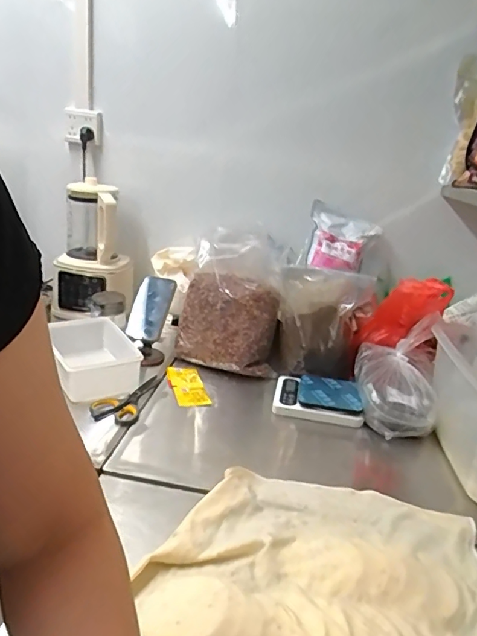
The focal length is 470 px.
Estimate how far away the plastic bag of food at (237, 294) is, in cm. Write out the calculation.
Edges: (238, 231), (223, 371)
Physical size: about 31.8 cm
Apparent size = sqrt((238 - 223)^2 + (371 - 231)^2) = 141 px
Distance from the camera = focal length * physical size / apparent size = 470 * 31.8 / 141 = 106.0 cm
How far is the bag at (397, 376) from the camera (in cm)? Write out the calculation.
Edges: (425, 317), (419, 437)
Physical size: about 23.6 cm
Apparent size = sqrt((425 - 419)^2 + (437 - 317)^2) = 120 px
Distance from the camera = focal length * physical size / apparent size = 470 * 23.6 / 120 = 92.4 cm
